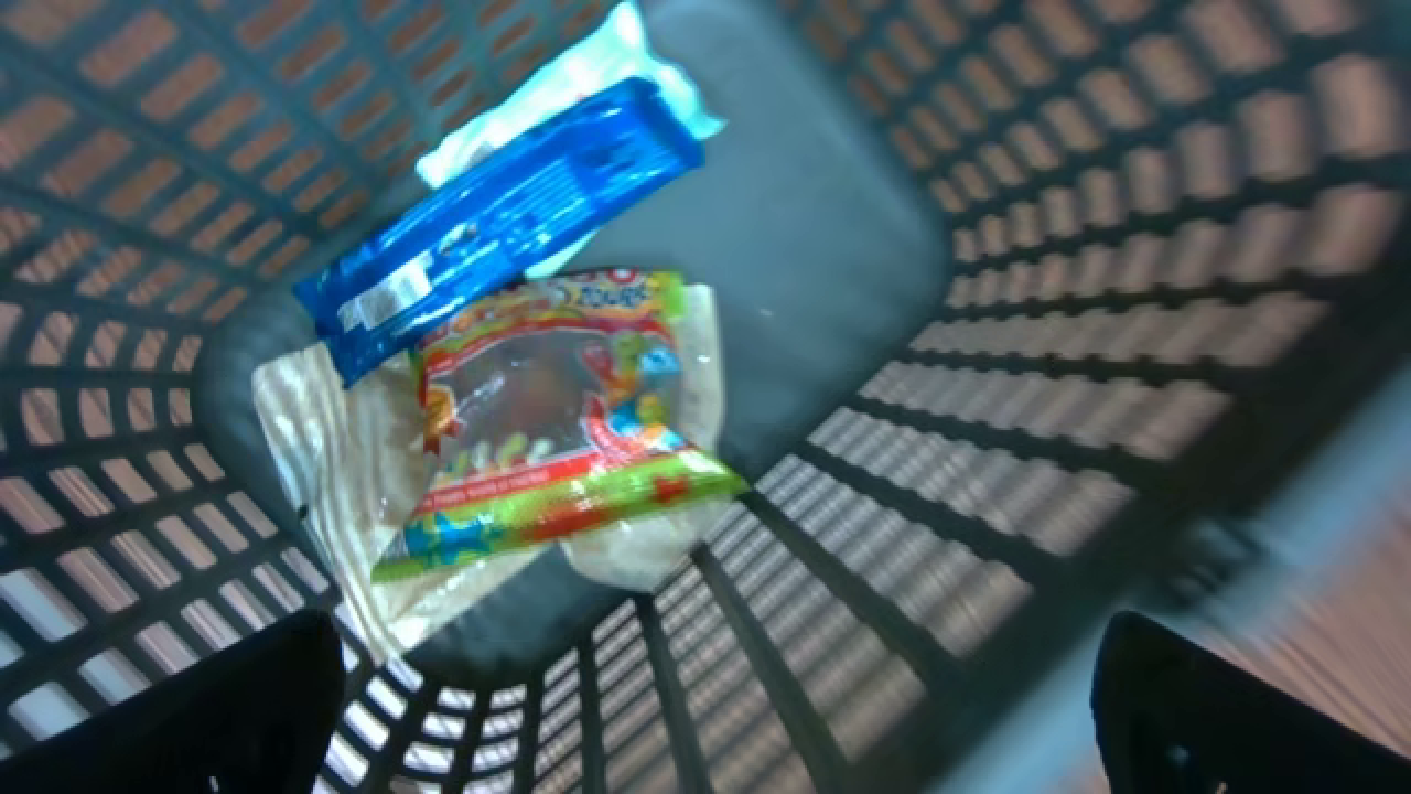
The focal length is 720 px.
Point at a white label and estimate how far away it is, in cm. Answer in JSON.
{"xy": [404, 287], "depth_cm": 33.5}
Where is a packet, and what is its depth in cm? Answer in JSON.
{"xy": [552, 367], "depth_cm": 33.8}
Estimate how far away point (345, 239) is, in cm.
34.7
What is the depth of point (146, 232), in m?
0.255
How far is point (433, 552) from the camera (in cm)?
30.7
